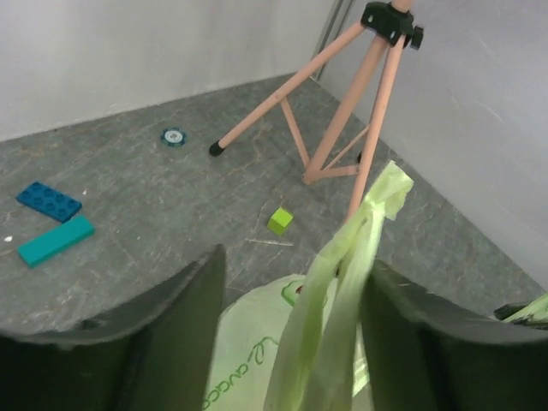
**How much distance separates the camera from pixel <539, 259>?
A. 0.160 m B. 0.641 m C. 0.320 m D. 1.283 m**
B

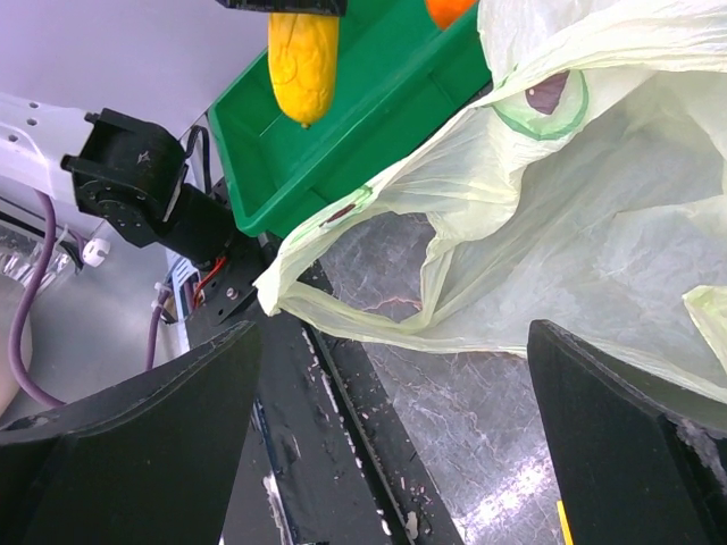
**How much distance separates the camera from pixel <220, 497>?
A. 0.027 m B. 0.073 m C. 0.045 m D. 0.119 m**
D

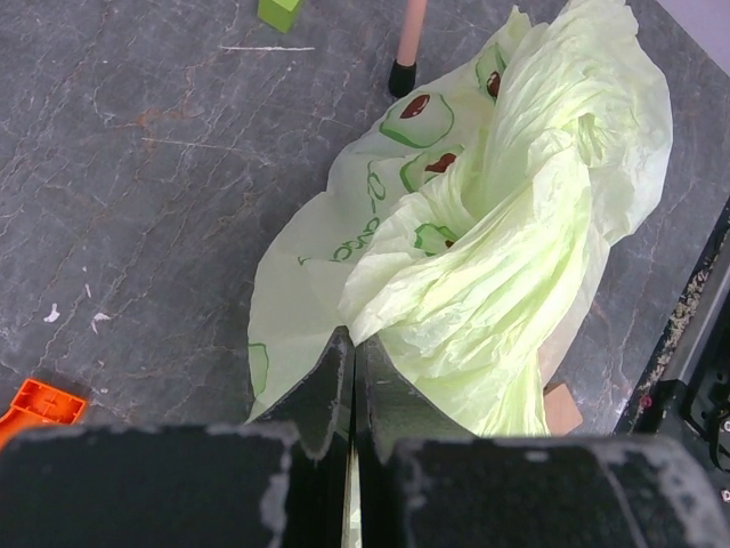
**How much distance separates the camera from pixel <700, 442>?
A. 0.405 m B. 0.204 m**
A

